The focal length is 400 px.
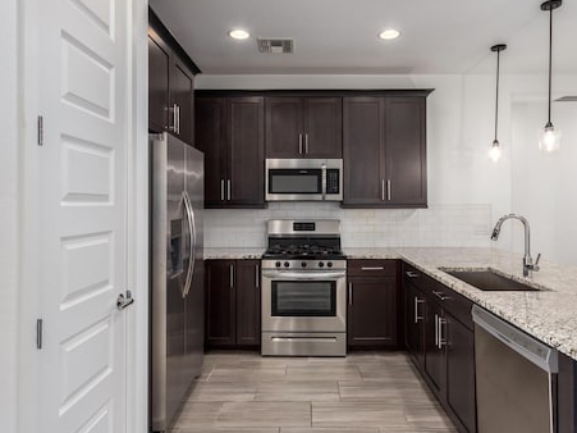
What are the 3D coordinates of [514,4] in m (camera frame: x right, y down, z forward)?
(1.52, -1.42, 2.60)

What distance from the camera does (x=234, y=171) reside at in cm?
398

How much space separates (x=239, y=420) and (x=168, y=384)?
0.55 meters

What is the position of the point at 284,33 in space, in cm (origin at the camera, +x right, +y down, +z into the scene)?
(-3, -144, 313)

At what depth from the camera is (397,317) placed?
3762 millimetres

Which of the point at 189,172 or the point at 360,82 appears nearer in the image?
the point at 189,172

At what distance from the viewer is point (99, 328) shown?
1.67 metres

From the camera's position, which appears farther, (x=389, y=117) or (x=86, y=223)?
(x=389, y=117)

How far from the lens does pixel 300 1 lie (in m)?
2.61

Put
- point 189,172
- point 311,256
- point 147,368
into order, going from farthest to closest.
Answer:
point 311,256 → point 189,172 → point 147,368

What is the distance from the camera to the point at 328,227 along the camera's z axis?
418 cm

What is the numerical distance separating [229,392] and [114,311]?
158 cm

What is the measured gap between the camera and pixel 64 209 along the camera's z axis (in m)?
1.39

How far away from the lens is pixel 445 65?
153 inches

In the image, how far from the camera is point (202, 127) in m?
3.97

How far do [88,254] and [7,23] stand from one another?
81 centimetres

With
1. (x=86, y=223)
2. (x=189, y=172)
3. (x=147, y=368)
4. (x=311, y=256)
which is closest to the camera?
(x=86, y=223)

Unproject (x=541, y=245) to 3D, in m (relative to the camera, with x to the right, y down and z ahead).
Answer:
(3.00, 0.34, 4.70)

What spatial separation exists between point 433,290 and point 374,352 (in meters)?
1.28

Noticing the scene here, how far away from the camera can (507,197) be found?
4.20 m

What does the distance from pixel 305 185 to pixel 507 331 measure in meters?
2.49

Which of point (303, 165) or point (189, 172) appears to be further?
point (303, 165)

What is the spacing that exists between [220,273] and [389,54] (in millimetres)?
2528
